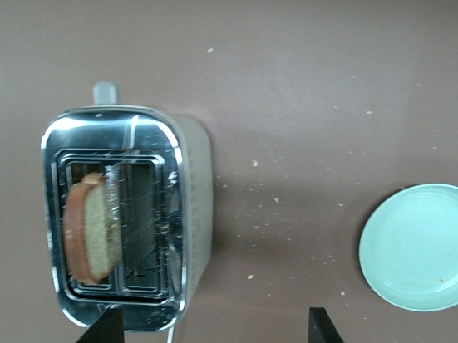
To push the toaster near (152, 153) off the nearer of the photo's left and right edges, which side of it do I poke, left or right?
right
If the bread slice near (93, 252) were pushed a little toward the left edge of the frame, would it get farther from the centre?
yes
The plate near (429, 242) would vanish from the frame earliest under a pan in which direction, left or right?
left
